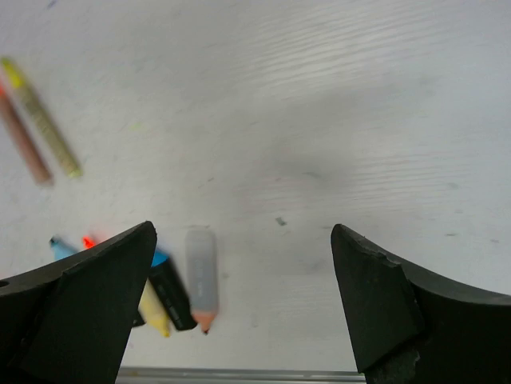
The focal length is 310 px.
- Camera distance of the yellow cap @ (17, 79)?
A) 15.6 centimeters
B) 39.0 centimeters
C) 61.6 centimeters
D) 24.7 centimeters
- D) 24.7 centimeters
- Which side of the fingers is the yellow cap @ (17, 79) on, and how far over?
A) right by 18.5 centimeters
B) left by 18.5 centimeters
- B) left by 18.5 centimeters
